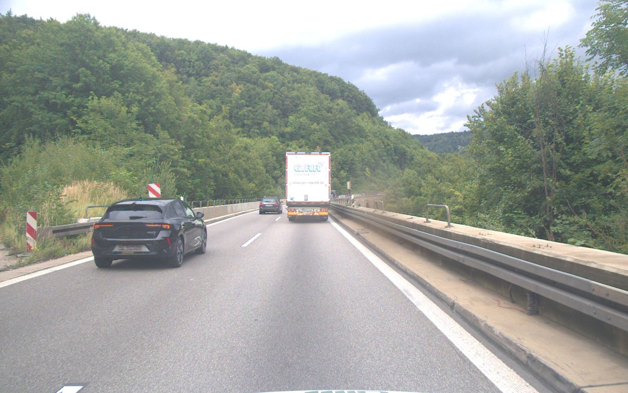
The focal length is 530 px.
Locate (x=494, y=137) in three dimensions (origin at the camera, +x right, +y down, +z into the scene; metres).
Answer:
(7.01, -2.18, 20.54)

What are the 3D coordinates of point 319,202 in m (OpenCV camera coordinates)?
(0.29, 0.31, 29.58)

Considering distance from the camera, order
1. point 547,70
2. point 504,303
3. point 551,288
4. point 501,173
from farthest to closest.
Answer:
point 501,173
point 547,70
point 504,303
point 551,288

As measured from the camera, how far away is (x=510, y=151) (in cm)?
1791

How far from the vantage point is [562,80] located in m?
17.6

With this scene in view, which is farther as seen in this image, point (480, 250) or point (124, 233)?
point (124, 233)

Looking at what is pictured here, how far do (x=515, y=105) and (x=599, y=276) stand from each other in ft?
51.7

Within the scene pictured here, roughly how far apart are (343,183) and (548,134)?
14.4 meters

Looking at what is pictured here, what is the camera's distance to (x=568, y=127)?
1663 centimetres

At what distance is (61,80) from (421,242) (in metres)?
50.0

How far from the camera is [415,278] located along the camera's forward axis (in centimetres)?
997

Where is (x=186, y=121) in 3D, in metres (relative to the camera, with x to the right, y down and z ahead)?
(-13.99, -7.85, 58.46)

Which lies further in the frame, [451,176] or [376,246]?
[451,176]

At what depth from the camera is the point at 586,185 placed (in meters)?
14.8

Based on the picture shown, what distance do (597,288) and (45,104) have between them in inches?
2349

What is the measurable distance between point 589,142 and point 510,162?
9.51ft

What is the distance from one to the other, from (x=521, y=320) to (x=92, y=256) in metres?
7.25

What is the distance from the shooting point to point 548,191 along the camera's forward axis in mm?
16682

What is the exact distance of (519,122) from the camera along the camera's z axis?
19.1 metres

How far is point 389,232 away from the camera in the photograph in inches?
632

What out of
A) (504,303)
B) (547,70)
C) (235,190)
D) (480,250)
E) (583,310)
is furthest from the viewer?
(235,190)

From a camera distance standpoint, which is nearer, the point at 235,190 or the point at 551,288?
the point at 551,288

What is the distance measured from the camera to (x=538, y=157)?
16905mm
